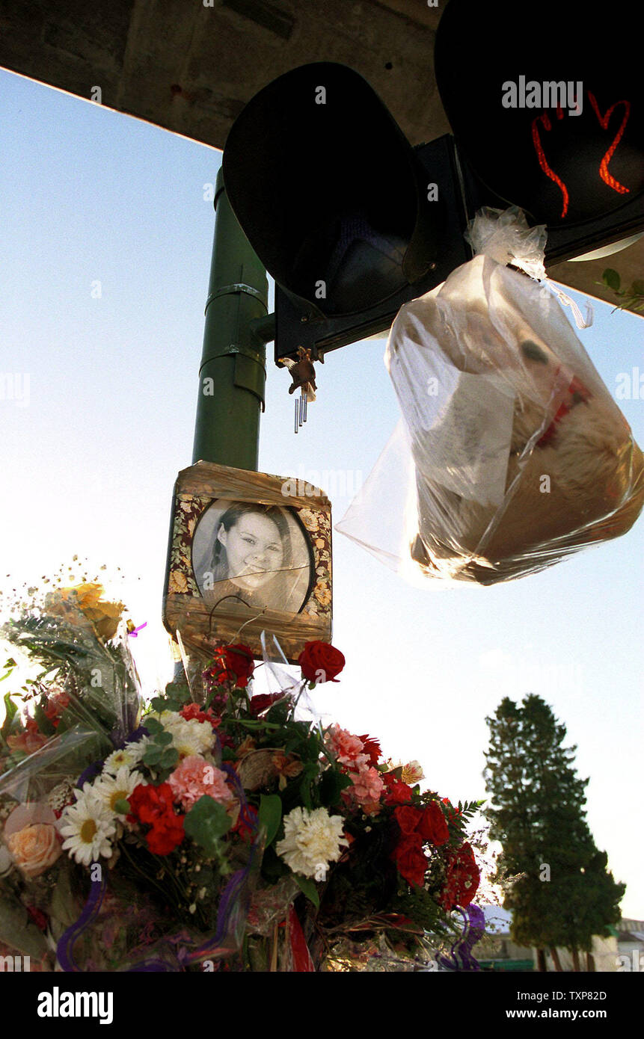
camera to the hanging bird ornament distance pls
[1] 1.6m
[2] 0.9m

[1]

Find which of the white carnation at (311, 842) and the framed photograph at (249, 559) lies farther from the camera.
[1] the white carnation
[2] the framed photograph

[2]

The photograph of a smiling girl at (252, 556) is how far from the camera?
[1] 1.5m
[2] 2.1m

[1]

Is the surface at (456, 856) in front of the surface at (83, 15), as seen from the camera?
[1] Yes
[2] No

[1]

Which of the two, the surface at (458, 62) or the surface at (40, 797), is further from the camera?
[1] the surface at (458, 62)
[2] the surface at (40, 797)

[1]

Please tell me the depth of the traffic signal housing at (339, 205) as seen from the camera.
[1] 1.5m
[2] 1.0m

[1]

